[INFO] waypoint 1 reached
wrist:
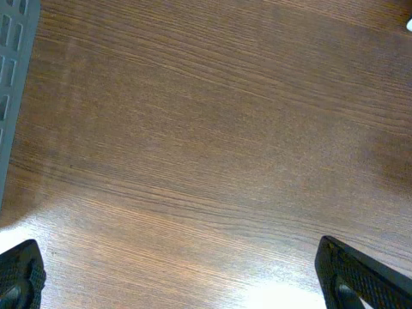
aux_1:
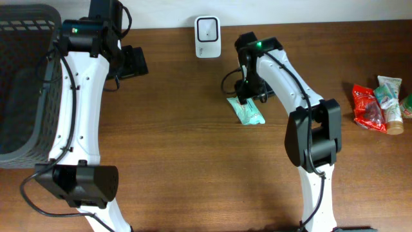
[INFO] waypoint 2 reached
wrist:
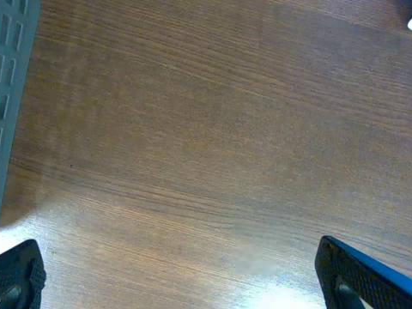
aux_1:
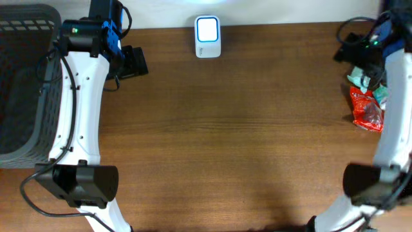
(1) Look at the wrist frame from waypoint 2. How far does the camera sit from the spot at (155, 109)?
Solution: Approximately 33.4cm.
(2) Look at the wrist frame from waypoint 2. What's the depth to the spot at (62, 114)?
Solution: Around 32.9cm.
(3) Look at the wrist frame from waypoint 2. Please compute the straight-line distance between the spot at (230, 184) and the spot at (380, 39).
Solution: My estimate is 24.2cm.
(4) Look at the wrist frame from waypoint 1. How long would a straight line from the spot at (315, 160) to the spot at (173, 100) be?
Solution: Roughly 18.7cm in a straight line.
